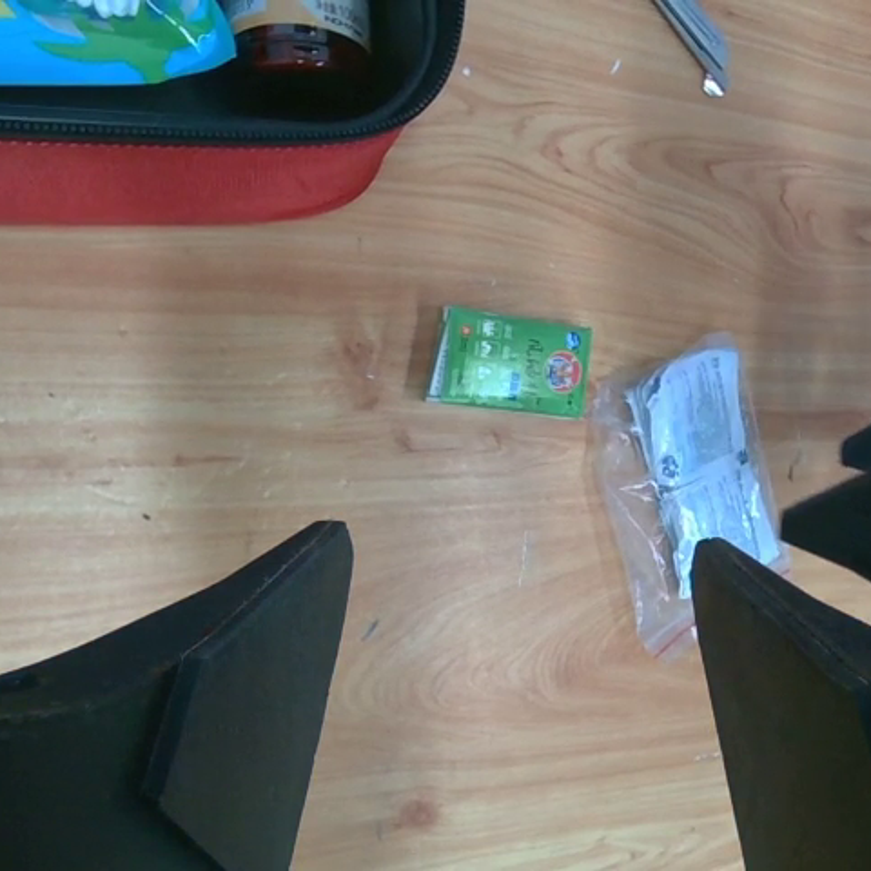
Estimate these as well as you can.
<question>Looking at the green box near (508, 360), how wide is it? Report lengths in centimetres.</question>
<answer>Measured across, the green box near (508, 360) comes to 3.3 centimetres.</answer>
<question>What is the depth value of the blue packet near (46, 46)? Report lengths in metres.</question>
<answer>The blue packet near (46, 46) has a depth from the camera of 0.212 metres.</answer>
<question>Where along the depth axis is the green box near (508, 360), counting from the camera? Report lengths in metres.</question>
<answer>The range from the camera to the green box near (508, 360) is 0.280 metres.</answer>
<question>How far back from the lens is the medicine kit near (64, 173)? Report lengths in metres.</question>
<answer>The camera is separated from the medicine kit near (64, 173) by 0.196 metres.</answer>
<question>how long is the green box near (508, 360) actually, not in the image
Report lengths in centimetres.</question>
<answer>The length of the green box near (508, 360) is about 5.8 centimetres.</answer>
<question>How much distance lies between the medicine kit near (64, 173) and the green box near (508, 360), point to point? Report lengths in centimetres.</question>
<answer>The direct distance between the medicine kit near (64, 173) and the green box near (508, 360) works out to 14.4 centimetres.</answer>
